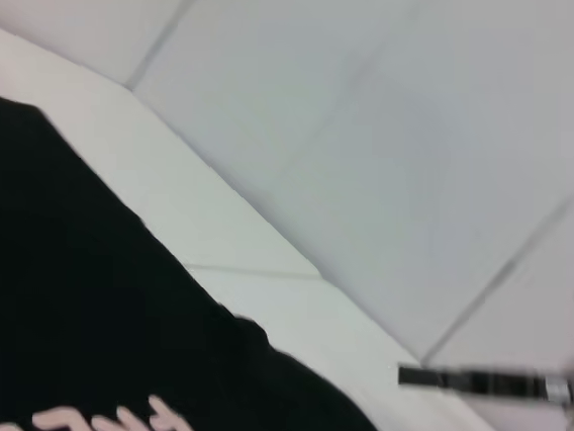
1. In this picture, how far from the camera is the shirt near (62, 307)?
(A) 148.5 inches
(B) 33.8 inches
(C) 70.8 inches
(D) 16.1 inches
(D)
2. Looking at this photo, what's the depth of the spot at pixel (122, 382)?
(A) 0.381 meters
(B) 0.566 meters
(A)
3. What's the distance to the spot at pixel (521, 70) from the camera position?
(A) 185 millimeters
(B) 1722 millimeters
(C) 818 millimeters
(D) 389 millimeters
(C)
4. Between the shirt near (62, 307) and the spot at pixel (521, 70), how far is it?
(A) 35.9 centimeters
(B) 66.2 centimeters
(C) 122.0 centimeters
(B)
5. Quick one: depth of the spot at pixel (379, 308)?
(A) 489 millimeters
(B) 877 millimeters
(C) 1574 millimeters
(B)
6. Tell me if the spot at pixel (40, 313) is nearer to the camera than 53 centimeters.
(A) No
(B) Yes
(B)
